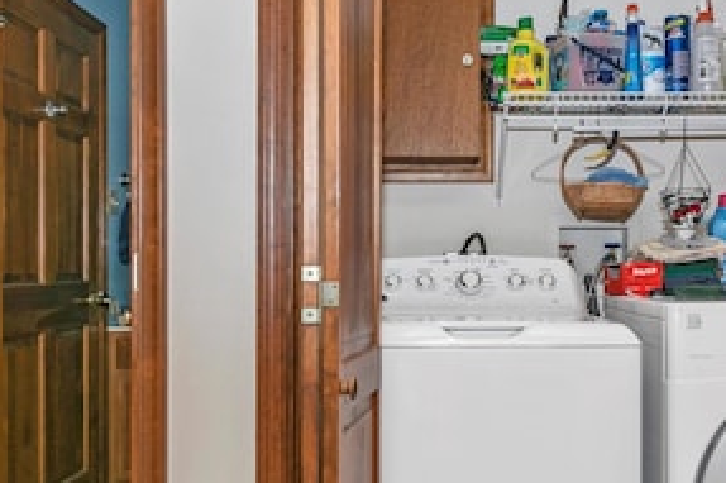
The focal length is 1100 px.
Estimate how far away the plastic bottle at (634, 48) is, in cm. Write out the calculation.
Edges: (633, 3), (633, 92)
True size ≈ 24.4 cm
Apparent size = 92 - 3 = 89 px
Depth = focal length * true size / apparent size = 1100 * 24.4 / 89 = 301.6 cm
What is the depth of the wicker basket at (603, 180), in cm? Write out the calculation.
Edges: (558, 179), (646, 179)
True size ≈ 25.0 cm
Apparent size = 646 - 558 = 88 px
Depth = focal length * true size / apparent size = 1100 * 25.0 / 88 = 312.5 cm
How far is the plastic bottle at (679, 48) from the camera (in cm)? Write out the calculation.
Edges: (676, 13), (679, 92)
True size ≈ 21.5 cm
Apparent size = sqrt((679 - 676)^2 + (92 - 13)^2) = 79 px
Depth = focal length * true size / apparent size = 1100 * 21.5 / 79 = 299.4 cm
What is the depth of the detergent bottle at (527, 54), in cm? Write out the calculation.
Edges: (527, 15), (527, 92)
True size ≈ 21.2 cm
Apparent size = 92 - 15 = 77 px
Depth = focal length * true size / apparent size = 1100 * 21.2 / 77 = 302.9 cm
